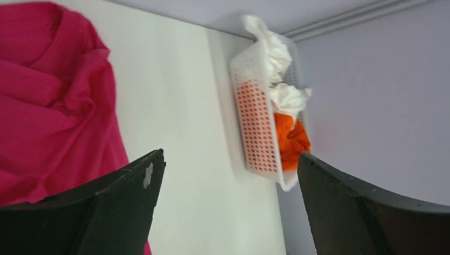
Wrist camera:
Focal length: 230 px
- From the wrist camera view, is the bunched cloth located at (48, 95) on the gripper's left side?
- Yes
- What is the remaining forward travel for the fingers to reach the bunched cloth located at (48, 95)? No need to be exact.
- 4 inches
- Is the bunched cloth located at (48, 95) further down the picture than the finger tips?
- No
